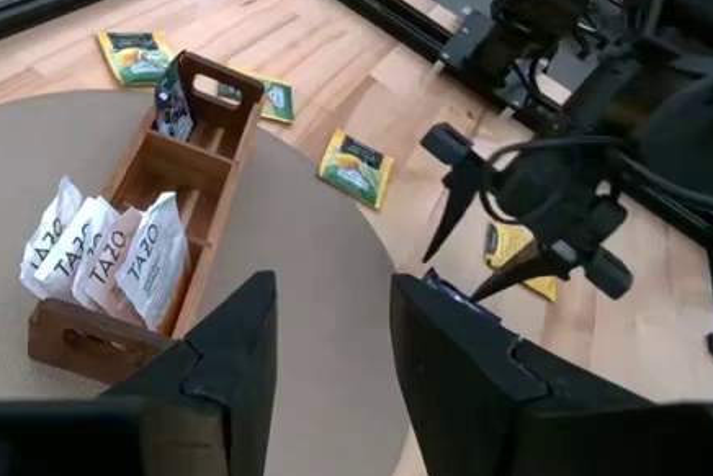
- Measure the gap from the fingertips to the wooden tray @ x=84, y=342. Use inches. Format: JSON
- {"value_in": 8.2}
